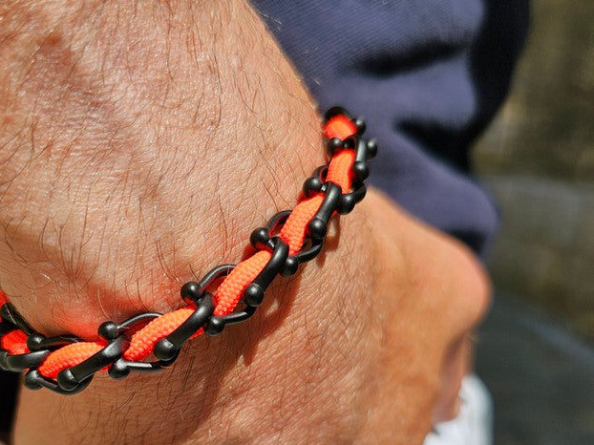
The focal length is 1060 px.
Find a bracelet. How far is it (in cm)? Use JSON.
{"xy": [199, 296], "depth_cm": 17.1}
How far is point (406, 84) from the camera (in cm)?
25.3
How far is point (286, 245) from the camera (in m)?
0.173
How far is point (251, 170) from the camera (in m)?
0.174
